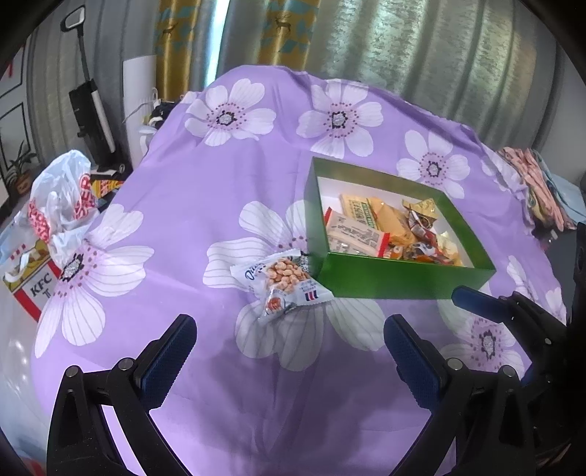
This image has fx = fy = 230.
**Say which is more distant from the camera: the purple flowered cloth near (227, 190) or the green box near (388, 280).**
Looks like the purple flowered cloth.

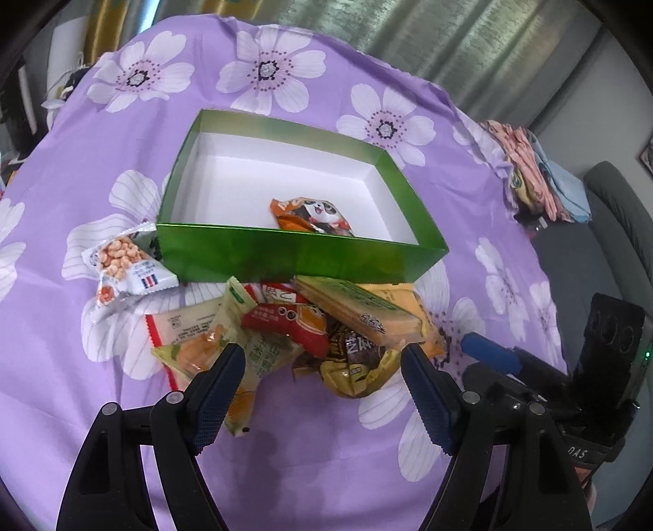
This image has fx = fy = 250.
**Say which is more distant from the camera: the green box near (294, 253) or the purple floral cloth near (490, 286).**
Looks like the purple floral cloth.

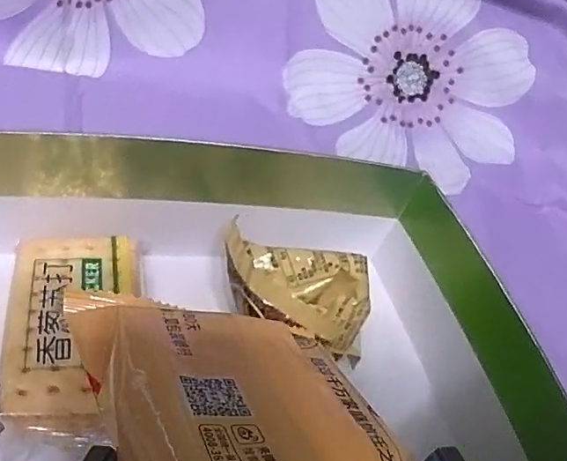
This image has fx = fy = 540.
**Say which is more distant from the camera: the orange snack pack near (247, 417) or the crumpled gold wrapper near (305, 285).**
Looks like the crumpled gold wrapper.

